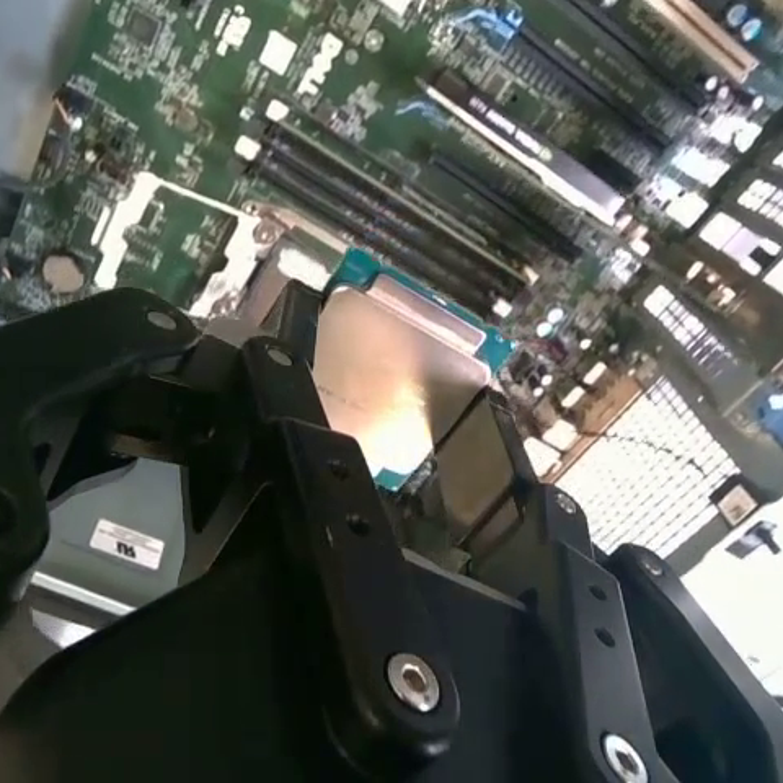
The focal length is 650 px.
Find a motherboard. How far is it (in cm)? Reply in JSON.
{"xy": [499, 147], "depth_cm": 23.3}
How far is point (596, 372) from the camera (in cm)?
34.6
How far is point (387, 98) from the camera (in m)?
0.289
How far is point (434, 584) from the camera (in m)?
0.084
